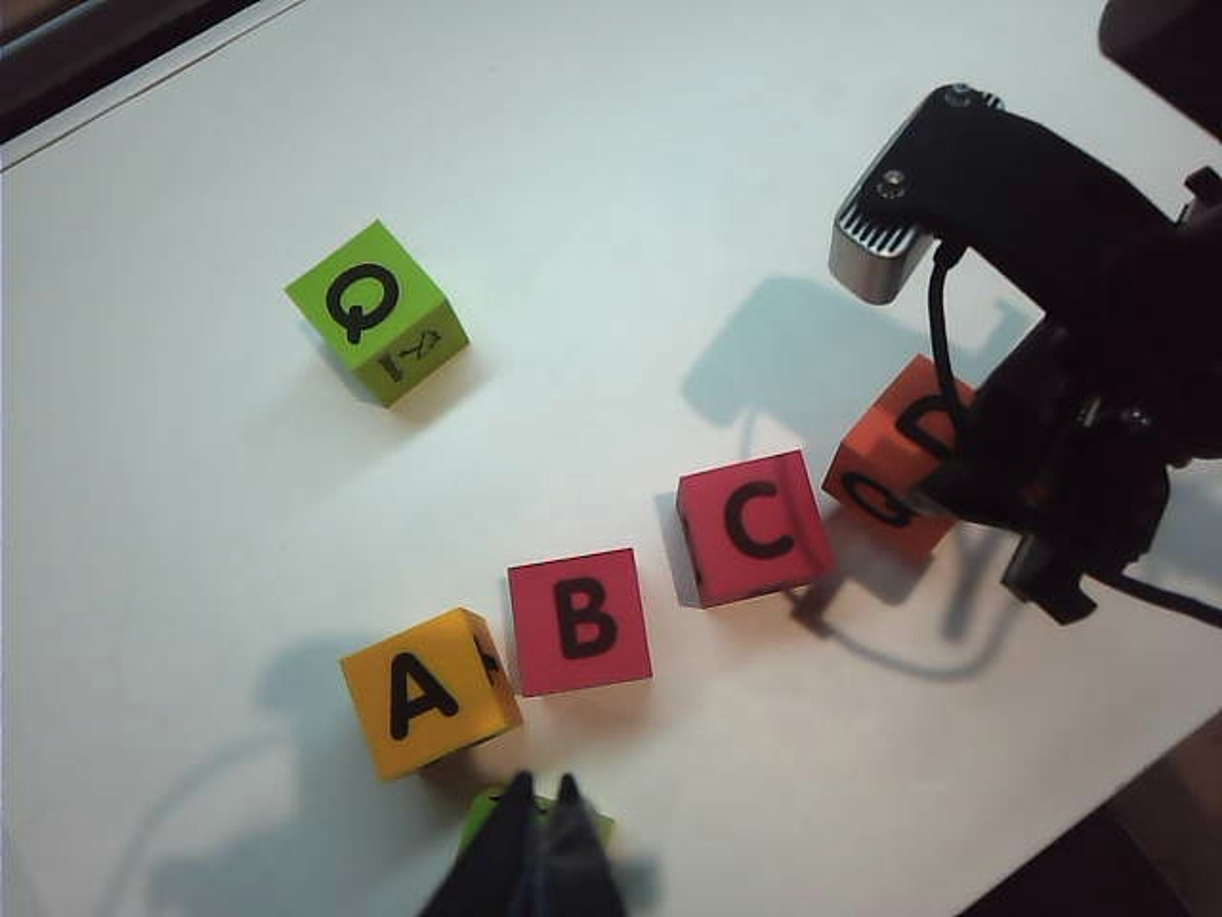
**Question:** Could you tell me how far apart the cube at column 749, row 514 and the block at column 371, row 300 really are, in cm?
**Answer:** approximately 18.6 cm

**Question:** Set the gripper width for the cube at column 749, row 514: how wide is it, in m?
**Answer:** approximately 0.053 m

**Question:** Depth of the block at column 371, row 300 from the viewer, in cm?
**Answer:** approximately 37.5 cm

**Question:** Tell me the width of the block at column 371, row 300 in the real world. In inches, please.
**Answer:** approximately 2.7 in

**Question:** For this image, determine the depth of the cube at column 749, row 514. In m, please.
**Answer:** approximately 0.345 m

